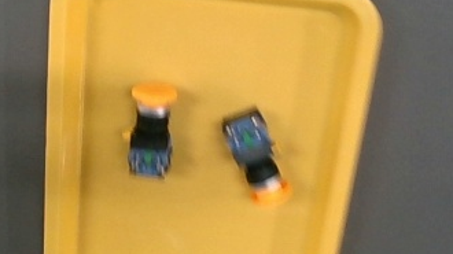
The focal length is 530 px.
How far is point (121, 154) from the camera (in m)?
0.497
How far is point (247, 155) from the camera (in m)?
0.449
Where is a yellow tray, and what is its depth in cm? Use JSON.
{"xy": [176, 253], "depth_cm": 51.6}
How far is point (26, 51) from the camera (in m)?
0.486
